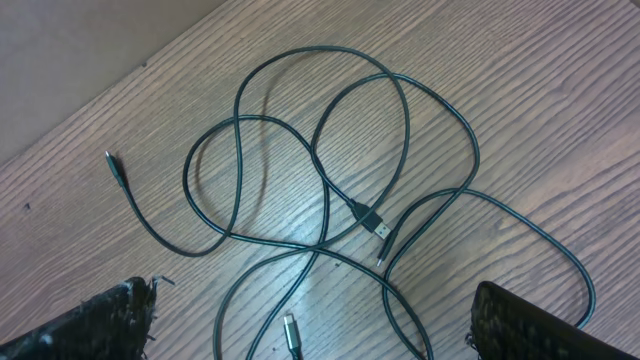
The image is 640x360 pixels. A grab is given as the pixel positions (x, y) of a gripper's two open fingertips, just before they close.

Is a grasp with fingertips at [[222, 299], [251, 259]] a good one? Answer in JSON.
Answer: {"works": false, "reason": "misses"}

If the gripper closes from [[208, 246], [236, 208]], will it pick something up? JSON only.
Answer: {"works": true}

